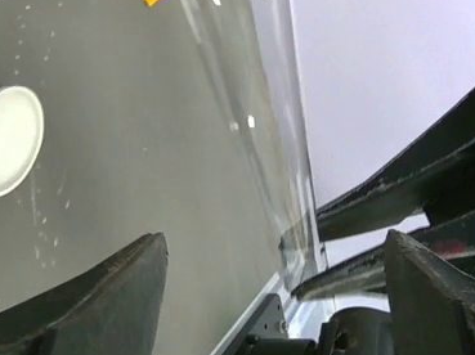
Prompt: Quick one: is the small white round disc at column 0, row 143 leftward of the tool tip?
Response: yes

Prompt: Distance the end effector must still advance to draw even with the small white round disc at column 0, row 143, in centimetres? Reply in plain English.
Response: 7.5 cm or so.

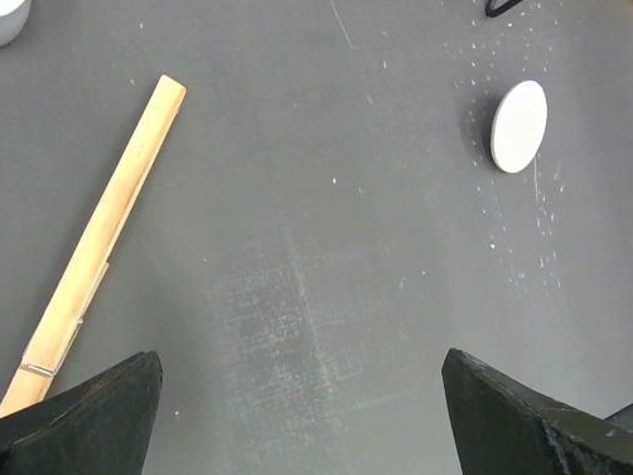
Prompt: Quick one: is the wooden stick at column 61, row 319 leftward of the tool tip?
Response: yes

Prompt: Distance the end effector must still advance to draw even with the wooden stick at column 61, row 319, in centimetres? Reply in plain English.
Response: 3.6 cm or so.

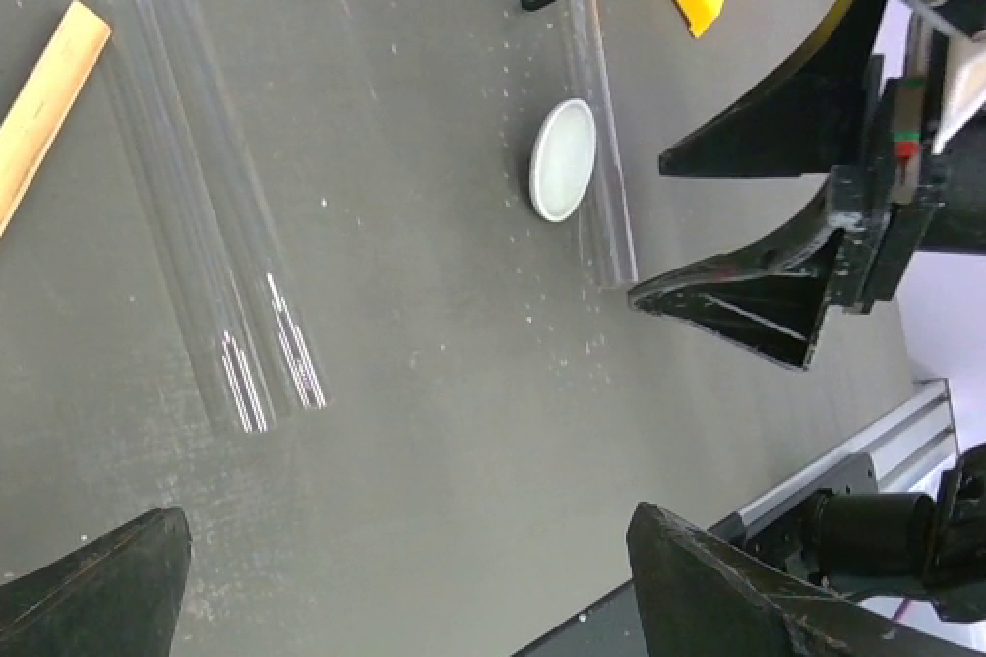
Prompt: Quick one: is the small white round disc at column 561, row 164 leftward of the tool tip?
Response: no

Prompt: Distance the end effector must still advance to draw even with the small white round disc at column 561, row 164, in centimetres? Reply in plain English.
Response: 23.0 cm or so.

